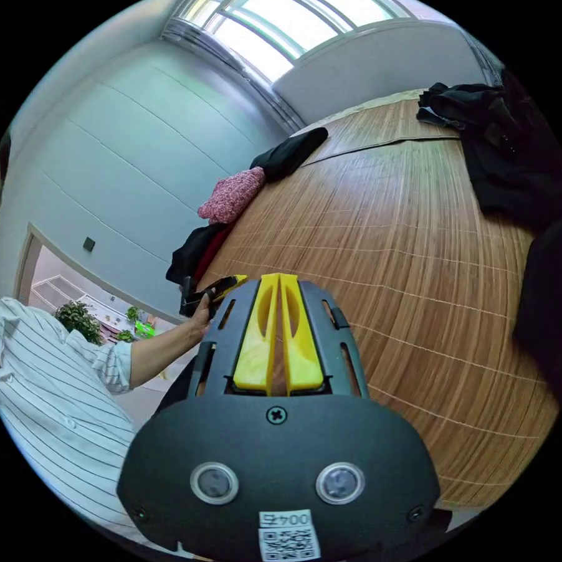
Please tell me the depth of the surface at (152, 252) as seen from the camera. 139.7 centimetres
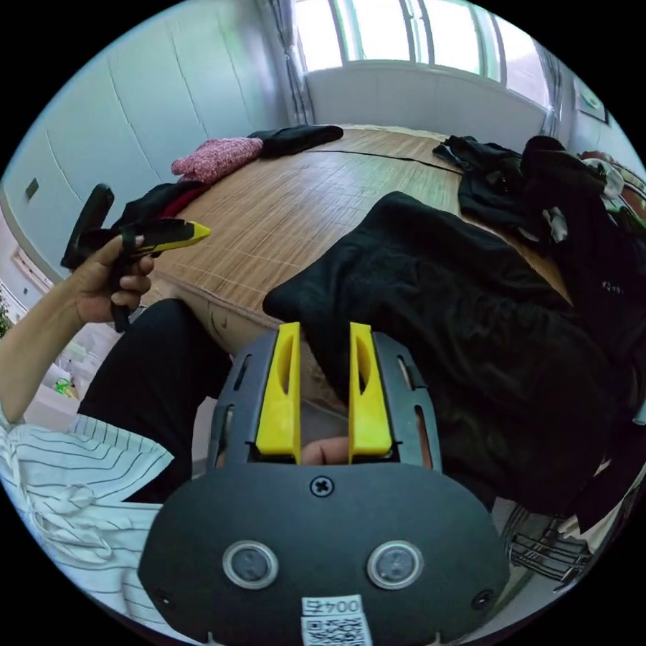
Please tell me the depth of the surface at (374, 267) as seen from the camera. 26.6 centimetres
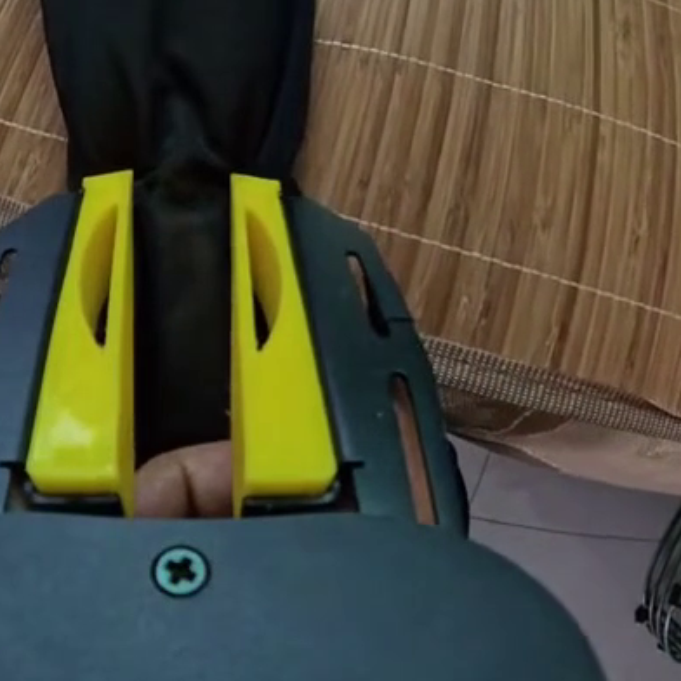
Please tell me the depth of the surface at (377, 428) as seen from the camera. 7.7 centimetres
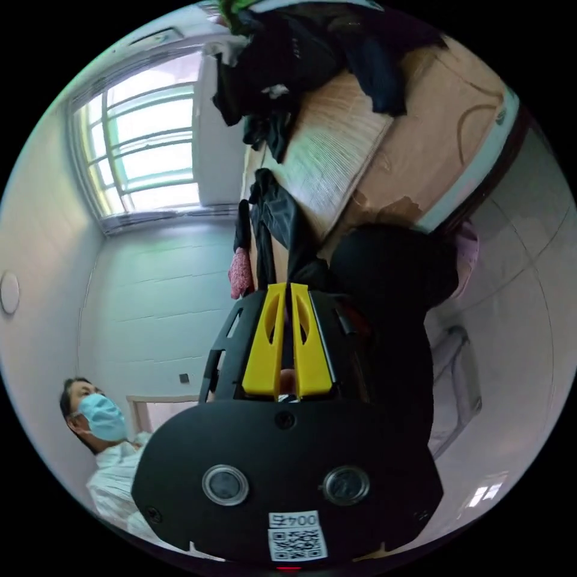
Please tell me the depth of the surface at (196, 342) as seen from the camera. 196.5 centimetres
